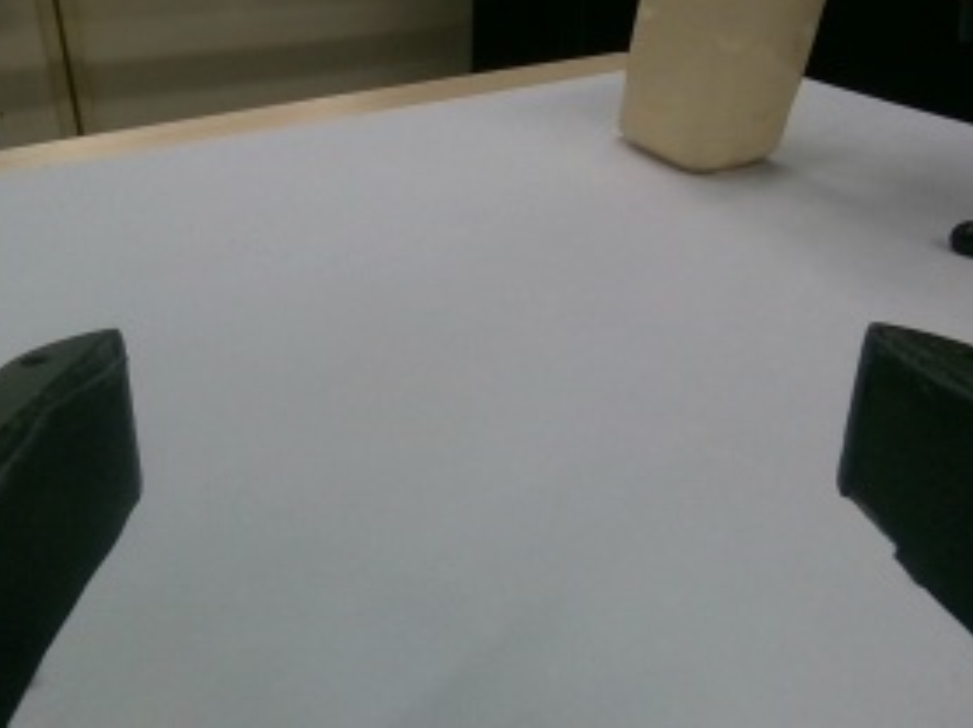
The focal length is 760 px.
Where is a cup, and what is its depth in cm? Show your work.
Position in the image: (726, 57)
Edges: (632, 45), (800, 82)
Span in pixels = √((800 - 632)² + (82 - 45)²) = 172 px
Physical span ≈ 9.8 cm
Distance = focal length × physical span / span in pixels = 760 × 9.8 / 172 = 43.3 cm
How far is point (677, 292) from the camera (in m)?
0.332
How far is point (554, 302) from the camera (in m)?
0.319
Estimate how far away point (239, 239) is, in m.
0.349
